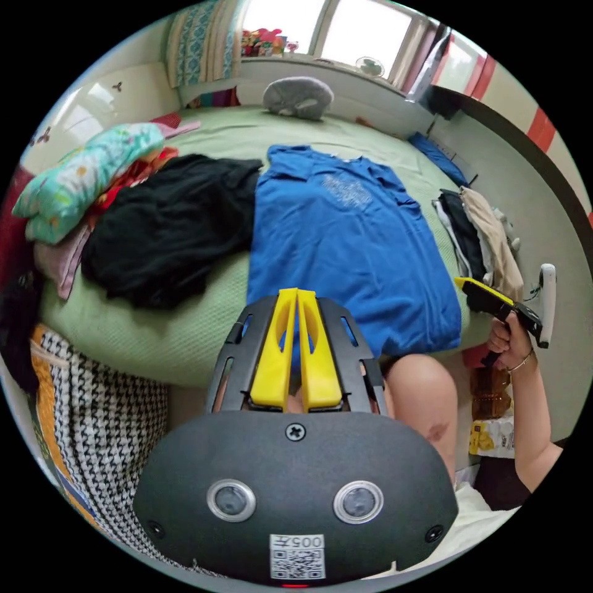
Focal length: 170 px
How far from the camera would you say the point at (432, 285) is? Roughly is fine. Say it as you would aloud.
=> thirty-five centimetres
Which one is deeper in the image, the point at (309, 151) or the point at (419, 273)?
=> the point at (309, 151)
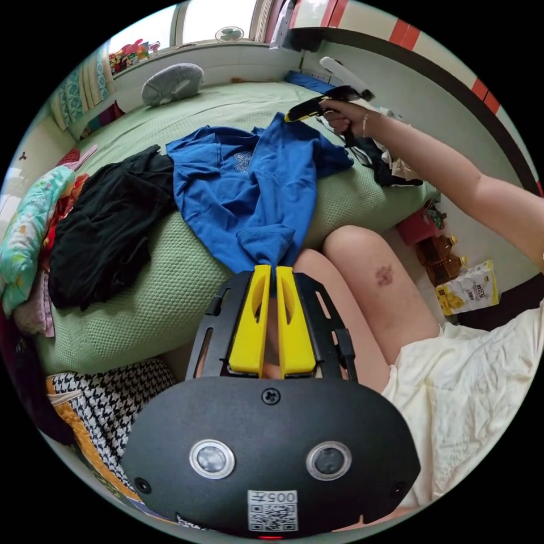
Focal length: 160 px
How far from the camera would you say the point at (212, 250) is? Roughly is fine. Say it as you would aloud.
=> twenty-seven centimetres
